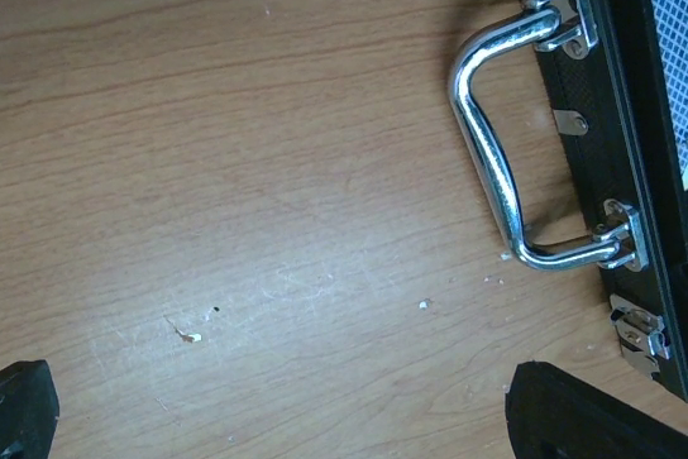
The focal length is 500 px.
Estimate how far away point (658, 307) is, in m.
0.205
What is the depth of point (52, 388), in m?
0.096
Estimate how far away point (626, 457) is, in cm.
6.4
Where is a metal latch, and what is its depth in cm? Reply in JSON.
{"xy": [641, 330], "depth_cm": 21.4}
